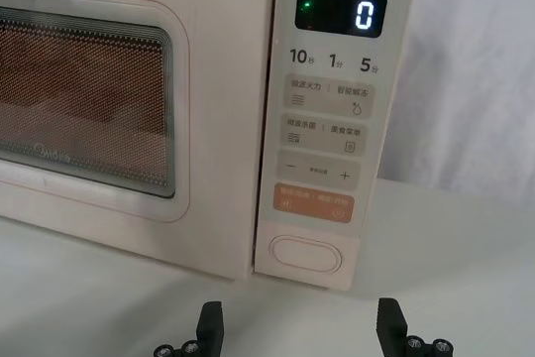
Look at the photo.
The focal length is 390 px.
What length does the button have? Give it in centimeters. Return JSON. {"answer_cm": 5.8}
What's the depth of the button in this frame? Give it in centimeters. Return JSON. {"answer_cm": 30.9}
